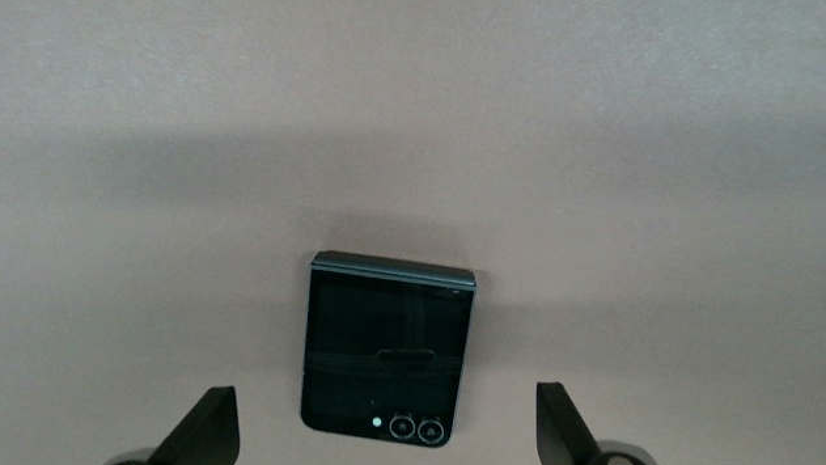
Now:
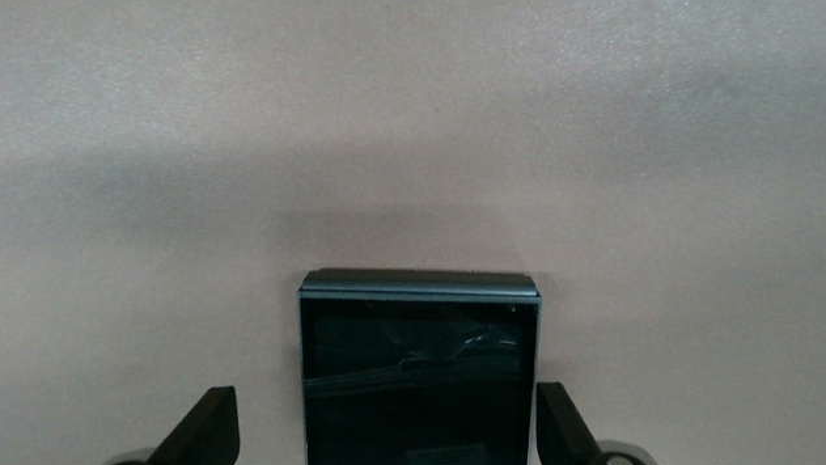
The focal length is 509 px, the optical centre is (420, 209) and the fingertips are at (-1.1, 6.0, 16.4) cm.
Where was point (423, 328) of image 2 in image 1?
[395, 300]
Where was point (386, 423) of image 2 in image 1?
[361, 364]
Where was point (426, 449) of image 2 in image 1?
[387, 385]
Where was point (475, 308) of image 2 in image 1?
[431, 289]
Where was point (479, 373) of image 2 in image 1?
[429, 335]
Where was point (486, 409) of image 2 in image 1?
[431, 360]
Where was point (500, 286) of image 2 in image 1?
[451, 276]
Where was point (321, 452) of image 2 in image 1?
[313, 379]
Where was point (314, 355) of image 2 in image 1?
[317, 311]
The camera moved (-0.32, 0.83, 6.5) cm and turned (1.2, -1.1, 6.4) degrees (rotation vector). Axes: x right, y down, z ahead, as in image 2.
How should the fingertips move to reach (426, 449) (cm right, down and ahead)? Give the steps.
Match in image 1: (387, 385)
Lens distortion: small
With the camera's turn undone = (387, 385) rotated by (-1.2, 1.1, -6.4) degrees = (417, 399)
Parallax in y = 399 - 449 = -50 px
Pixels from centre = 399 - 209 = 190 px
Depth = (focal length · move down - pixels from centre · move ahead) / parallax = (509 · 0.83 - 190 · 6.5) / (-50) = (422.47 - 1235) / (-50) = -812.53 / (-50) = 16.3 cm
Right of the camera = (x - centre x) · depth / focal length = (426 - 420) · 16.3 / 509 = 0.2 cm
Down from the camera = (y - centre y) · depth / focal length = (449 - 209) · 16.3 / 509 = 7.7 cm
From the fingertips = (right, down, depth) - fingertips = (0.2, 7.7, 16.3) - (-1.1, 6.0, 16.4) = (1.3, 1.7, -0.1) cm
Is that point where the fingertips would close? no
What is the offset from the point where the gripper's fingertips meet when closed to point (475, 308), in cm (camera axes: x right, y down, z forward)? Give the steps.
Match in image 1: (431, 289)
Lens distortion: small
With the camera's turn undone = (431, 289) rotated by (-1.2, 1.1, -6.4) degrees = (450, 298)
Parallax in x = 450 - 475 = -25 px
Pixels from centre = 450 - 420 = 30 px
Depth = (focal length · move right - pixels from centre · move ahead) / parallax = (509 · (-0.32) - 30 · 6.5) / (-25) = (-162.88 - 195) / (-25) = -357.88 / (-25) = 14.3 cm
Right of the camera = (x - centre x) · depth / focal length = (475 - 420) · 14.3 / 509 = 1.5 cm
Down from the camera = (y - centre y) · depth / focal length = (308 - 209) · 14.3 / 509 = 2.8 cm
From the fingertips = (right, down, depth) - fingertips = (1.5, 2.8, 14.3) - (-1.1, 6.0, 16.4) = (2.6, -3.2, -2.1) cm
Is that point where the fingertips would close? no
